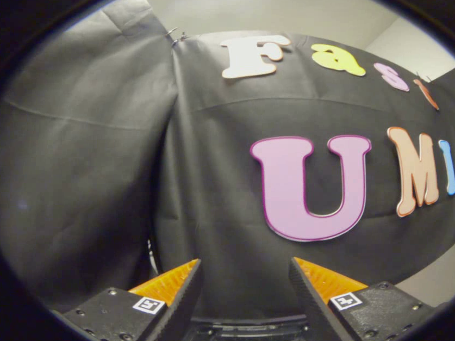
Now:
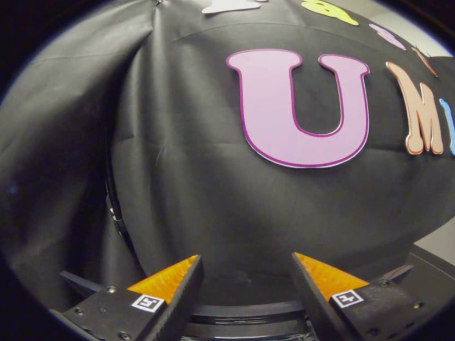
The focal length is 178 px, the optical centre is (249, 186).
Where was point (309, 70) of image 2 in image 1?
[318, 156]
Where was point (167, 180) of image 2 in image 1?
[203, 249]
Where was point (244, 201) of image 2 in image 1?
[264, 266]
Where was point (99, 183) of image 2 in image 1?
[144, 247]
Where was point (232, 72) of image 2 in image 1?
[255, 162]
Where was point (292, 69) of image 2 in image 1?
[305, 158]
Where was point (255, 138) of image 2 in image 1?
[274, 222]
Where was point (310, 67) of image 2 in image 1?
[320, 153]
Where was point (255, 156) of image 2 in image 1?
[273, 234]
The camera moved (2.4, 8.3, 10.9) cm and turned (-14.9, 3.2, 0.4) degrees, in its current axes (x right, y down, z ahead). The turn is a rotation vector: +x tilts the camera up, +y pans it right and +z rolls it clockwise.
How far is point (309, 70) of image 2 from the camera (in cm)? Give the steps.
Same point in image 1: (318, 156)
Lens distortion: too large to triangulate
Depth ≈ 26.8 cm
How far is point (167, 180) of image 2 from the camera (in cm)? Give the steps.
Same point in image 1: (203, 249)
Lens distortion: too large to triangulate
Depth ≈ 31.9 cm
